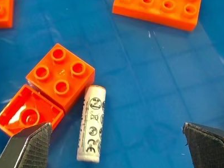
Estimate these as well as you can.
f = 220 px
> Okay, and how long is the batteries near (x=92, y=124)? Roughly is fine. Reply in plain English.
Approximately 5 centimetres.
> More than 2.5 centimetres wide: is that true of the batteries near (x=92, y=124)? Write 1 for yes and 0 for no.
0
